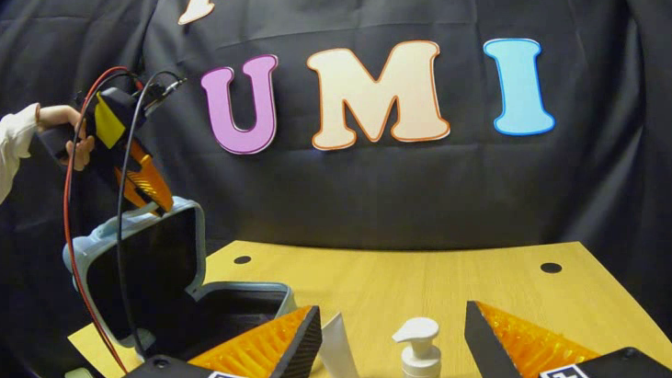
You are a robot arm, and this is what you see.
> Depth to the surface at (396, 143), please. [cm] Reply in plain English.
Measured from the camera, the surface at (396, 143) is 75.1 centimetres away.
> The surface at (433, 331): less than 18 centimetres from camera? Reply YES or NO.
NO.
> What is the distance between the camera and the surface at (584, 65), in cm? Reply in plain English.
The surface at (584, 65) sits 52.0 centimetres from the camera.
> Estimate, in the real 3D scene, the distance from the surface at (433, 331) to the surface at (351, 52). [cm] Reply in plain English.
The direct distance between the surface at (433, 331) and the surface at (351, 52) works out to 76.3 centimetres.
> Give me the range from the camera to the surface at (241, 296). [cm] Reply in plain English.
From the viewpoint of this photo, the surface at (241, 296) is 57.4 centimetres away.
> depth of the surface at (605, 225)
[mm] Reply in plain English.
Along the camera's viewing axis, the surface at (605, 225) is 588 millimetres out.
